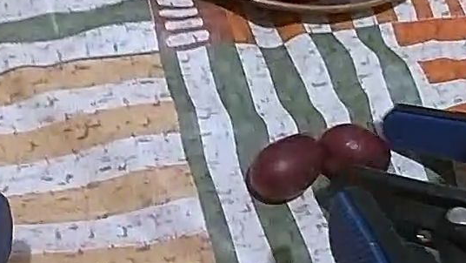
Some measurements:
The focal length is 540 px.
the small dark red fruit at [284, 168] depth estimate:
17.0 cm
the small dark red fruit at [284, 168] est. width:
2.0 cm
